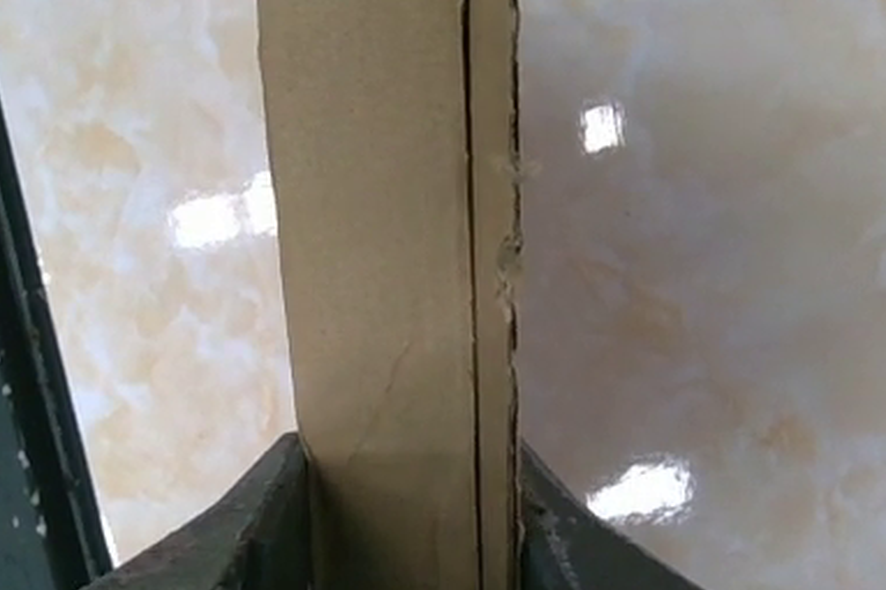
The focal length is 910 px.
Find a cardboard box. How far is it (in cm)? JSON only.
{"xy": [385, 3], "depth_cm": 11.0}
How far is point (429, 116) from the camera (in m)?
0.113
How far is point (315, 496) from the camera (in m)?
0.132
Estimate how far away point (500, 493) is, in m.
0.123
